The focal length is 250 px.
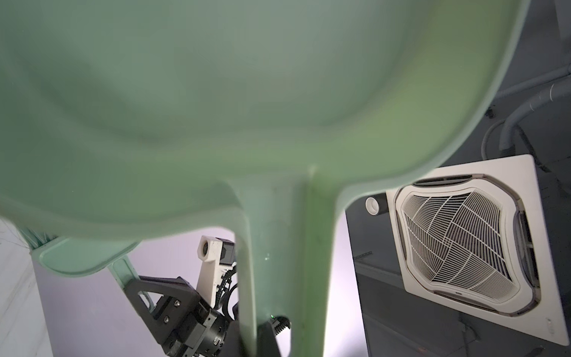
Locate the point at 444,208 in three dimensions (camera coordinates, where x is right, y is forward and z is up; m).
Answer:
(0.528, 0.941, -0.099)

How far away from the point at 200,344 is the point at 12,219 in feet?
1.164

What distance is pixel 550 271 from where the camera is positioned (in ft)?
2.583

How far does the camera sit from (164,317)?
294mm

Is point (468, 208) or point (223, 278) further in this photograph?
point (468, 208)

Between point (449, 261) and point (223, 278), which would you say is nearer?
point (223, 278)

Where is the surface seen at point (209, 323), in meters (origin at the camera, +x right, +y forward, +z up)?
(-0.096, 0.303, -0.170)

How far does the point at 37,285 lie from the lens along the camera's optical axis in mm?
524

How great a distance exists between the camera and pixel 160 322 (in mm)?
290

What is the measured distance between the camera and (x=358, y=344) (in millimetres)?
947

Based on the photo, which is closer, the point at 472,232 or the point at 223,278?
the point at 223,278

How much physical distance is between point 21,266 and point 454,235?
1.222 metres

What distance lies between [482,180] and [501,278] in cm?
28.5

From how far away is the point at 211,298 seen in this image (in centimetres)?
33.8

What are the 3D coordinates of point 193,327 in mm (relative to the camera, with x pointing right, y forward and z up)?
(-114, 294, -172)

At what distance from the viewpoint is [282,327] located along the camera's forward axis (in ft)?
0.287

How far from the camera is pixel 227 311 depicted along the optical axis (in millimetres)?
371

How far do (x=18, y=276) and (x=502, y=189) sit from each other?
125.9 centimetres

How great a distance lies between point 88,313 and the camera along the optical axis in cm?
62.3

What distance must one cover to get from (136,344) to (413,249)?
995 mm

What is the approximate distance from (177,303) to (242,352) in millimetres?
283
